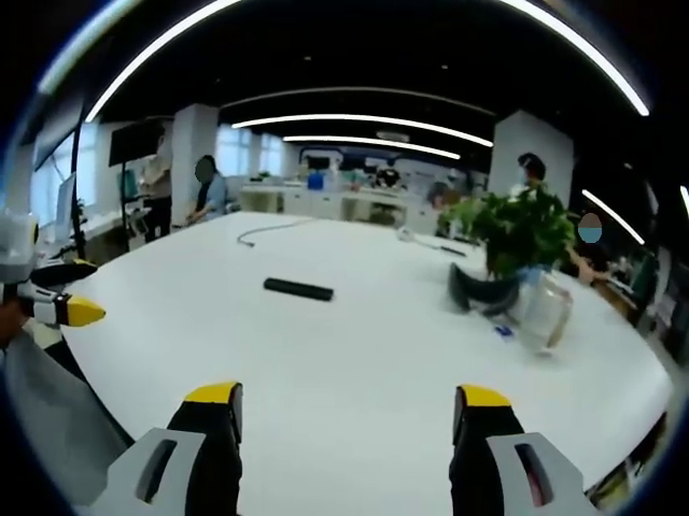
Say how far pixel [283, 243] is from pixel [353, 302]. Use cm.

about 40.8 centimetres

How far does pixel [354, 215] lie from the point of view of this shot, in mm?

about 3162 millimetres

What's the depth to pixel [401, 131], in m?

about 3.821 metres

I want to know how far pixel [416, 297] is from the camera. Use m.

about 0.488 metres

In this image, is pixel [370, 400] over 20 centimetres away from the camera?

yes

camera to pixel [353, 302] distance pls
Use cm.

about 44.5 centimetres

